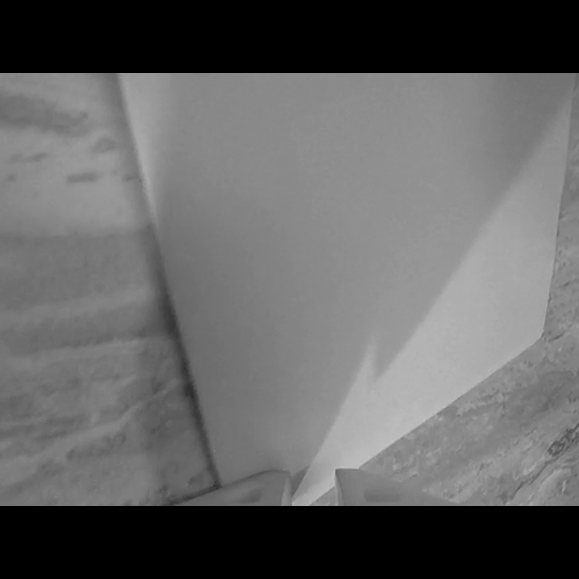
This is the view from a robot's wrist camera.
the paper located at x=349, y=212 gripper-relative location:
right: 0 inches, up: 2 inches, forward: 0 inches
